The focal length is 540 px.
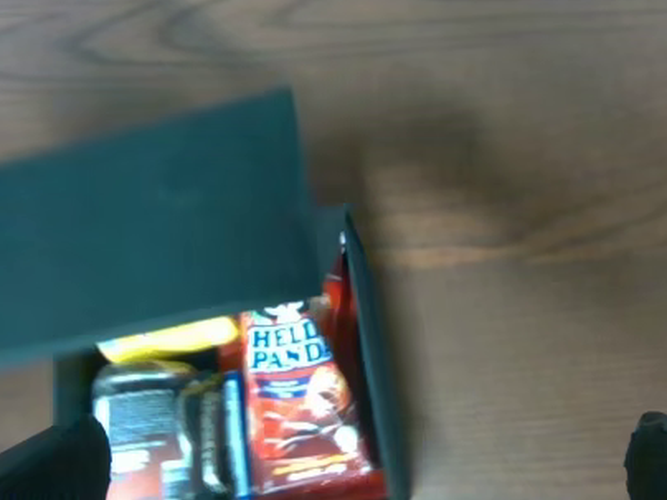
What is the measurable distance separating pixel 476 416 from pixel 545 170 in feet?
0.62

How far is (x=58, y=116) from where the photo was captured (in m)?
0.50

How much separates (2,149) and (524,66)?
0.46 m

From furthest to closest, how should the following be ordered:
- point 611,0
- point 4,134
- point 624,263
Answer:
1. point 4,134
2. point 611,0
3. point 624,263

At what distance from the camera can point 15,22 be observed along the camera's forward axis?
1.779ft

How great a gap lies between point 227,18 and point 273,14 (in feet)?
0.14

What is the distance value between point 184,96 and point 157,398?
0.902ft

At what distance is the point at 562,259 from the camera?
37.4 cm

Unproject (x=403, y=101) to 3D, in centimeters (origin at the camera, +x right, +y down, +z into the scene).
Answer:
(5.8, -12.1, 43.7)

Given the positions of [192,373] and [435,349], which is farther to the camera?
[435,349]

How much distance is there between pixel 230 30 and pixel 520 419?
406 mm

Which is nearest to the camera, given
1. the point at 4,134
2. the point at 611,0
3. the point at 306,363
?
the point at 306,363

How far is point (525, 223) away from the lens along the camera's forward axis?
0.39m

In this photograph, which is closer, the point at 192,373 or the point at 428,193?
the point at 192,373

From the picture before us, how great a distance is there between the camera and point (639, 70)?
407 mm

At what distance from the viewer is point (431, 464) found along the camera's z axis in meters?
0.35

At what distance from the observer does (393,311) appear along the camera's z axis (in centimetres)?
38.6

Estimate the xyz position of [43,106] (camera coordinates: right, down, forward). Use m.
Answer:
(-0.262, -0.130, 0.503)

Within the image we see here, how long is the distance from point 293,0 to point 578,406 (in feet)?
1.35

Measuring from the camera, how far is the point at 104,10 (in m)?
0.53

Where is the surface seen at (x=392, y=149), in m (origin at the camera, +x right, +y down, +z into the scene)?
(0.047, -0.080, 0.426)

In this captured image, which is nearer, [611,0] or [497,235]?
[497,235]

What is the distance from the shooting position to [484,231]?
15.41 inches
